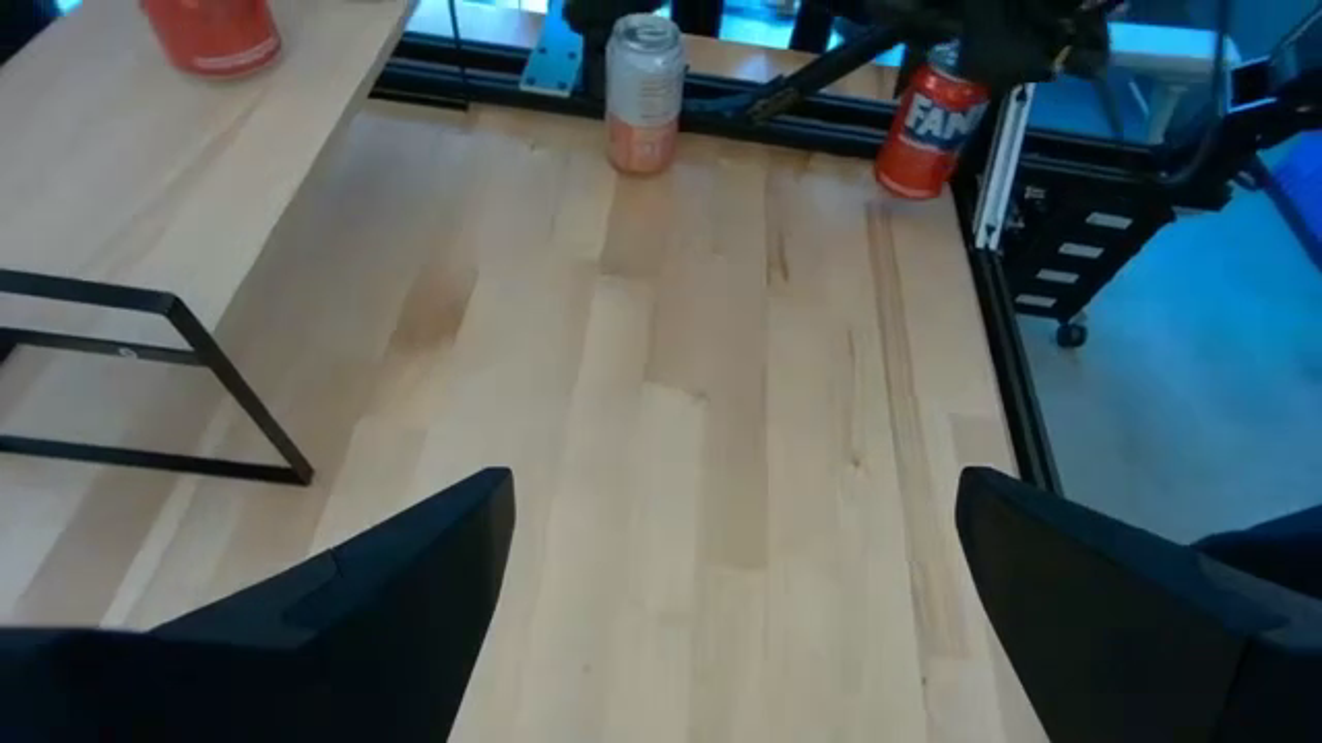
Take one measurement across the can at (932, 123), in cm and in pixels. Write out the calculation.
Physical size ~ 5.9 cm
Opposite edges: (902, 108), (965, 139)
Size in pixels = sqrt((965 - 902)**2 + (139 - 108)**2) = 70 px
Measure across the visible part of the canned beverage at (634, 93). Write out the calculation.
Physical size ~ 6.1 cm
Opposite edges: (608, 92), (680, 95)
Size in pixels = sqrt((680 - 608)**2 + (95 - 92)**2) = 72 px
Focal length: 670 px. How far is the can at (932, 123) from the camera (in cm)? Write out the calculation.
Distance from the camera = focal length * physical size / size in pixels = 670 * 5.9 / 70 = 56.5 cm
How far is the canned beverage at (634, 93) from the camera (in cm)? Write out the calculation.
Distance from the camera = focal length * physical size / size in pixels = 670 * 6.1 / 72 = 56.8 cm
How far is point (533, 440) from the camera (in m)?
0.458
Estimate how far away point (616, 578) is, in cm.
41.2
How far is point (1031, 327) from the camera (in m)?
1.706
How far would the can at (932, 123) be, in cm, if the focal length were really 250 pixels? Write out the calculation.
Distance from the camera = focal length * physical size / size in pixels = 250 * 5.9 / 70 = 21.1 cm
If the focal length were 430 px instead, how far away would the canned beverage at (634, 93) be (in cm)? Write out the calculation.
Distance from the camera = focal length * physical size / size in pixels = 430 * 6.1 / 72 = 36.4 cm
